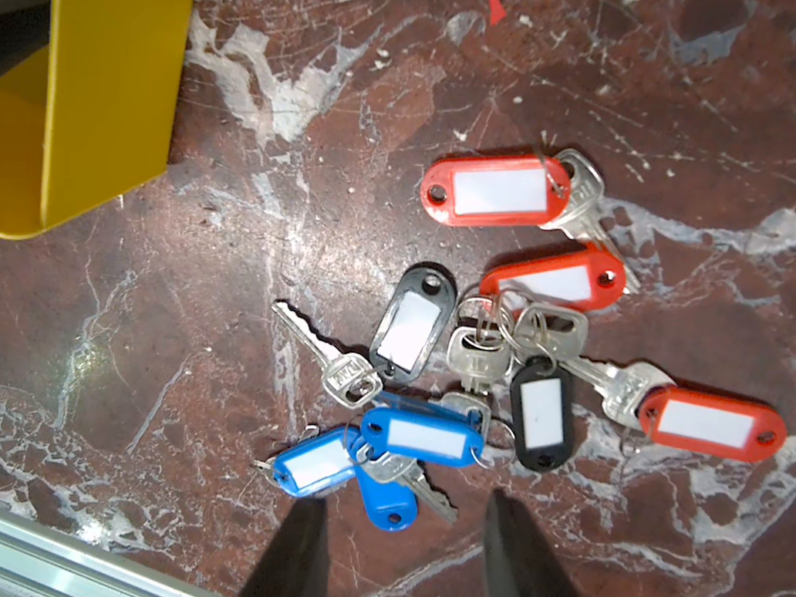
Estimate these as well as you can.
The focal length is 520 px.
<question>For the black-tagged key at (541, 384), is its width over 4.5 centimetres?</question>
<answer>Nope</answer>
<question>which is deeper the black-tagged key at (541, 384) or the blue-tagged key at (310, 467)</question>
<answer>Looks like the blue-tagged key.</answer>
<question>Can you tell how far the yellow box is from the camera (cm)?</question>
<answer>That's 13.6 centimetres.</answer>
